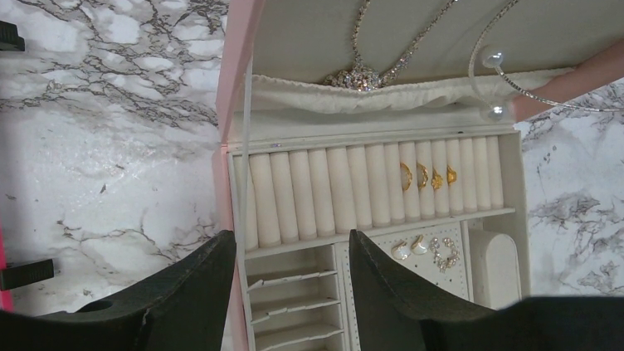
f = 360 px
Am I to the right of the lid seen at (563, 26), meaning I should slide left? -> No.
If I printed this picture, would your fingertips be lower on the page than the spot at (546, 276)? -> No.
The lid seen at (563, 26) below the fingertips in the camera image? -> No.
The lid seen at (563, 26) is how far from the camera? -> 0.178 meters.
